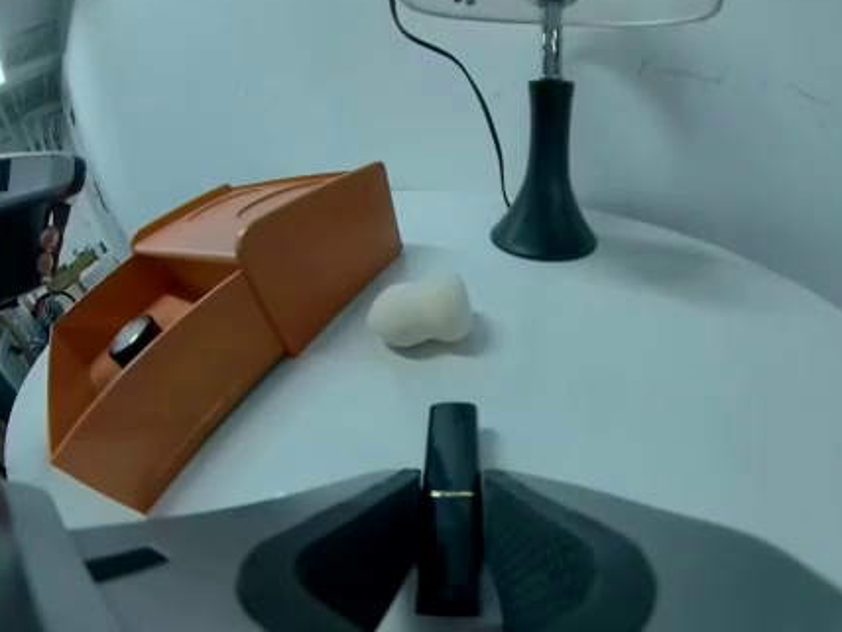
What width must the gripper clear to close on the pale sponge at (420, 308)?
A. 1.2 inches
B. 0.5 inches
A. 1.2 inches
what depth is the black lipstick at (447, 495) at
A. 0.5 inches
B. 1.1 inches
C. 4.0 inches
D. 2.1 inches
C. 4.0 inches
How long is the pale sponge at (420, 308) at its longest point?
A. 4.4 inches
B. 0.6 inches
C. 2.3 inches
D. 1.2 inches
C. 2.3 inches
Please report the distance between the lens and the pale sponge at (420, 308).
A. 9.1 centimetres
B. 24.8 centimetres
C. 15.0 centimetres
C. 15.0 centimetres
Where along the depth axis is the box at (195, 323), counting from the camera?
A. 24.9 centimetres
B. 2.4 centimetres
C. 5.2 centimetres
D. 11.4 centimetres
D. 11.4 centimetres
